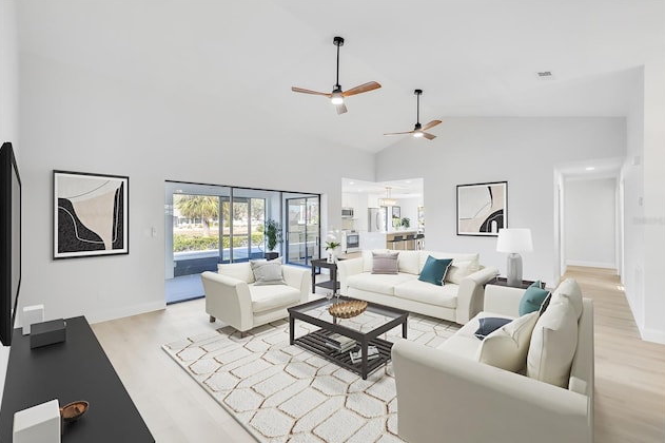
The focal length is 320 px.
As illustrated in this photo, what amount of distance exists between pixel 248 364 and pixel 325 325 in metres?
0.80

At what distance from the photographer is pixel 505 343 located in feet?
5.45

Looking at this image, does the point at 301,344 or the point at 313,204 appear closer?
the point at 301,344

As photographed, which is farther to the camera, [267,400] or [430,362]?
[267,400]

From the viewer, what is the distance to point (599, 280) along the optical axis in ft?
22.3

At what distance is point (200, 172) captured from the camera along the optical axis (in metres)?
5.13

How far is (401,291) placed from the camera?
4.25 meters

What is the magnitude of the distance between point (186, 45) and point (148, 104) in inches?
46.4

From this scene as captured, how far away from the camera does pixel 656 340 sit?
351 cm

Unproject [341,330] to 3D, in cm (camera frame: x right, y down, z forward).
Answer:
(8, 98, 289)

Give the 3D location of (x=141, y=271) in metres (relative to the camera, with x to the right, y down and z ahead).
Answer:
(-2.70, 0.71, 4.58)

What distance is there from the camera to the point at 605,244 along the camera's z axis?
26.8ft

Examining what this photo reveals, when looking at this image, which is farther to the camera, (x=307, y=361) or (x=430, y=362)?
(x=307, y=361)

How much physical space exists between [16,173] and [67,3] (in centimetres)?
233

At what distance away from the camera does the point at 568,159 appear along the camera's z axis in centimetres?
564

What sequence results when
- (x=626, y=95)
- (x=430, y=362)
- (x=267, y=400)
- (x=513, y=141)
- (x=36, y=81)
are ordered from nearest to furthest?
(x=430, y=362) → (x=267, y=400) → (x=36, y=81) → (x=626, y=95) → (x=513, y=141)

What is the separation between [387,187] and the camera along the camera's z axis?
10197 mm

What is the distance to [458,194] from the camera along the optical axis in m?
6.90

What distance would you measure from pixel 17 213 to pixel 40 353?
0.87 m

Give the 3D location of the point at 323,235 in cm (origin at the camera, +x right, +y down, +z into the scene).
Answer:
(-22, 33, 741)

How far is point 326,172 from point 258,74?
9.76ft

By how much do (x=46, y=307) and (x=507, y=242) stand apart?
18.0 ft

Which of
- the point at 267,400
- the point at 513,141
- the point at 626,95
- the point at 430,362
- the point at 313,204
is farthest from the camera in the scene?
the point at 313,204
